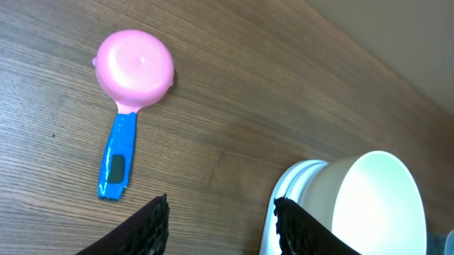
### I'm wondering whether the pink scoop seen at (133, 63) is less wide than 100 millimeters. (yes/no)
Yes.

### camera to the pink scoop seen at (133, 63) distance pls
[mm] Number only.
208

